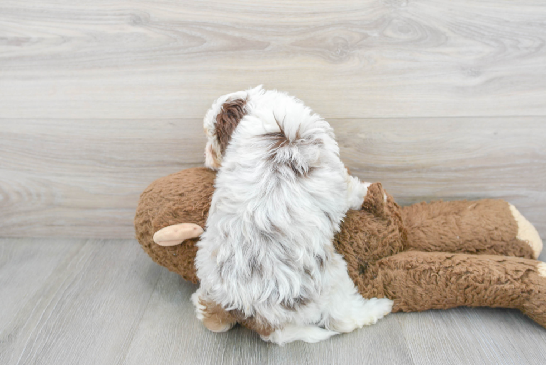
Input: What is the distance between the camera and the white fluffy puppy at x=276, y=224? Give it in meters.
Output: The camera is 0.445 meters from the white fluffy puppy at x=276, y=224.
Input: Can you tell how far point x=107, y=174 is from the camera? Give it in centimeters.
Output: It's 65.7 centimeters away.
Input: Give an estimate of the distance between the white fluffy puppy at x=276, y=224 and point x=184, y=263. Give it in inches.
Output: I'd say 6.2 inches.
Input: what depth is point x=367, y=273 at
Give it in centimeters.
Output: Point x=367, y=273 sits about 53.0 centimeters away.
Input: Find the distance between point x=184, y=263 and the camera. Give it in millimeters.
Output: It's 548 millimeters away.
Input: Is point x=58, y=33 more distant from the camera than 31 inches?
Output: no
